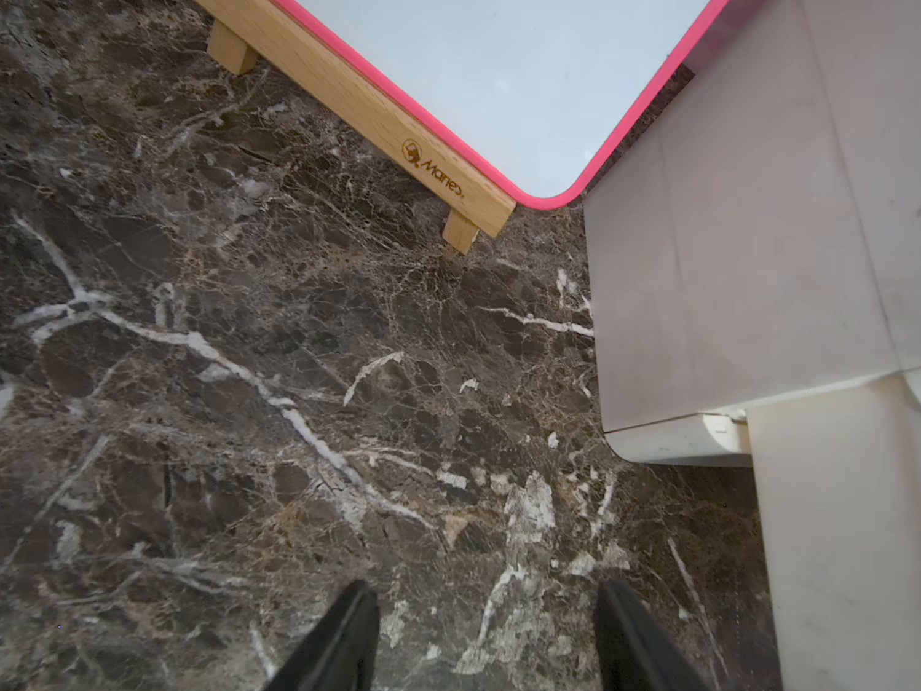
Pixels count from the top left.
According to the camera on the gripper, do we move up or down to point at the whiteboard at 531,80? Go up to aim at the whiteboard at 531,80.
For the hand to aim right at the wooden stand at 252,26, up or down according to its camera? Shift up, then it points at the wooden stand at 252,26.
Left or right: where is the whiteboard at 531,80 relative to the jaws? Right for the whiteboard at 531,80.
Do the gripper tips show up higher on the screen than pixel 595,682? Yep.
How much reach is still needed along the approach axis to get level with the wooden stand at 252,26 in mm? The wooden stand at 252,26: 172 mm.
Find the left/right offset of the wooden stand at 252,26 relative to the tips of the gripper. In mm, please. Maybe 107 mm to the left.
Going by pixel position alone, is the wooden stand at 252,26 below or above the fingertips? The wooden stand at 252,26 appears above the fingertips in the picture.
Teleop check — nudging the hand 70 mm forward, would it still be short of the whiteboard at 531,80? Yep
